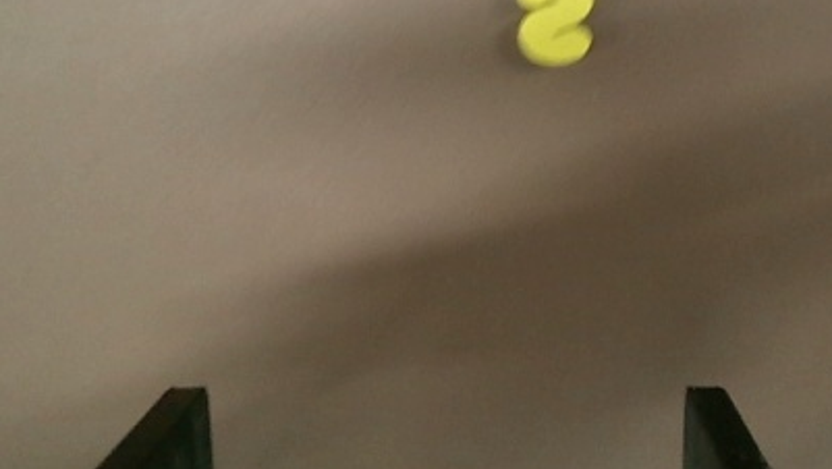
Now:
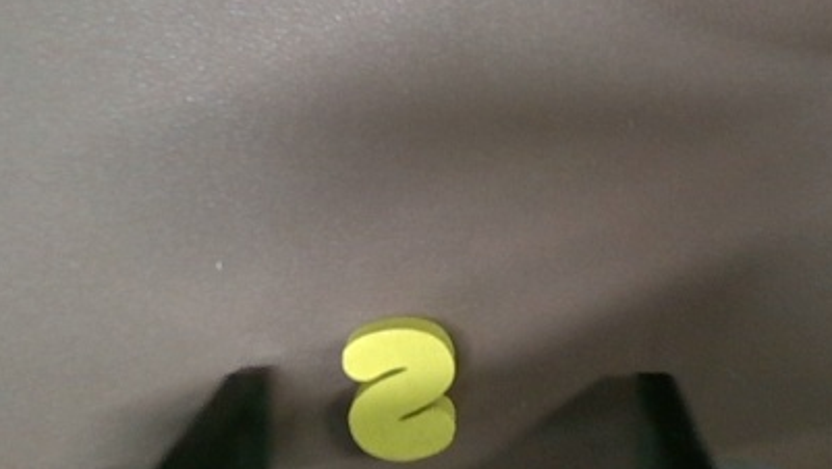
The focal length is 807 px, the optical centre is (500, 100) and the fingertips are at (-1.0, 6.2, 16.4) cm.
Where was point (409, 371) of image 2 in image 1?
[561, 1]
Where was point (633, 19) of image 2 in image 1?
out of view
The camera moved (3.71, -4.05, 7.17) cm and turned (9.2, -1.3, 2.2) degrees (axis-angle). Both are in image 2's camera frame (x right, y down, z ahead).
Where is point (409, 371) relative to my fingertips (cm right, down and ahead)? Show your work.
In image 1: (561, 1)
Lens distortion: small
Without the rotation = (561, 1) rotated by (-9.2, 1.3, -2.2) degrees = (578, 128)
Parallax in y = 128 - 371 = -243 px
Pixels from centre = 128 - 100 = 28 px
Depth = (focal length · move down - pixels from centre · move ahead) / parallax = (807 · (-4.05) - 28 · 7.17) / (-243) = (-3268.35 - 200.76) / (-243) = -3469.11 / (-243) = 14.3 cm
Right of the camera = (x - centre x) · depth / focal length = (409 - 500) · 14.3 / 807 = -1.6 cm
Down from the camera = (y - centre y) · depth / focal length = (371 - 100) · 14.3 / 807 = 4.8 cm
Offset = (right, down, depth) - fingertips = (-1.6, 4.8, 14.3) - (-1.0, 6.2, 16.4) = (-0.6, -1.4, -2.1) cm
Is that point where the fingertips would close? maybe
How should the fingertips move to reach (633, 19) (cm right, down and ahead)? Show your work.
In image 1: out of view, so can't triangulate
Depth by eye ≈ 14.8 cm
Right of the camera = (x - centre x) · depth / focal length = (633 - 500) · 14.8 / 807 = 2.4 cm
Down from the camera = (y - centre y) · depth / focal length = (19 - 100) · 14.8 / 807 = -1.5 cm
Offset = (right, down, depth) - fingertips = (2.4, -1.5, 14.8) - (-1.0, 6.2, 16.4) = (3.4, -7.7, -1.6) cm
Is that point where the fingertips would close? no
